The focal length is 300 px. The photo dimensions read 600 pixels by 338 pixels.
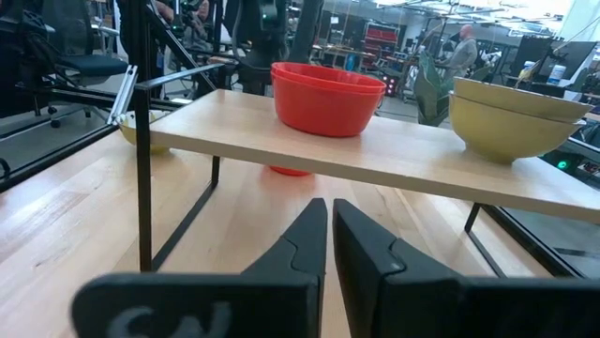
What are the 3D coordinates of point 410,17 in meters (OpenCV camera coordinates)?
(1.012, -1.393, 2.768)

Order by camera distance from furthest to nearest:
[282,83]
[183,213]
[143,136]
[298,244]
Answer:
1. [183,213]
2. [282,83]
3. [143,136]
4. [298,244]

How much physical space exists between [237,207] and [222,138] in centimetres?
19.7

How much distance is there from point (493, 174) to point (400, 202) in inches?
10.02

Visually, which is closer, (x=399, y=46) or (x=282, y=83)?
(x=282, y=83)

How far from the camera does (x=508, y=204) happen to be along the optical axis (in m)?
0.246

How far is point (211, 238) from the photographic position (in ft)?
1.180

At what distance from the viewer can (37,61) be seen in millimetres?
721

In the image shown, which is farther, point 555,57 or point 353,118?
point 555,57

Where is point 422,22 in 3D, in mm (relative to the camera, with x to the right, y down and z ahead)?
(1126, -1352, 2772)

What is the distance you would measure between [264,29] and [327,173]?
1.111 ft

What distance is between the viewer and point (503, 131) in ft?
0.923

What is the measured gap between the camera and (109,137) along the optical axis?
589mm

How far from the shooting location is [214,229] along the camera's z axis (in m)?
0.375

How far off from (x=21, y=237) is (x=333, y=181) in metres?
0.432

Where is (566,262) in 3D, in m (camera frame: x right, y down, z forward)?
(0.374, 0.130, 0.422)

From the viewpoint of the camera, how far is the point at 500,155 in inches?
12.04

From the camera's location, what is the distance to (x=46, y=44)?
0.727 meters

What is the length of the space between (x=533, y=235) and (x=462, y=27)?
288.9cm

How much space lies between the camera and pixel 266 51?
1.668 ft

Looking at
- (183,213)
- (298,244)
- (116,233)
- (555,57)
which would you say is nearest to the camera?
(298,244)

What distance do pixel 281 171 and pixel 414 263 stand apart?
503 mm

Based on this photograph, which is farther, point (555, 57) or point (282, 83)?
point (555, 57)
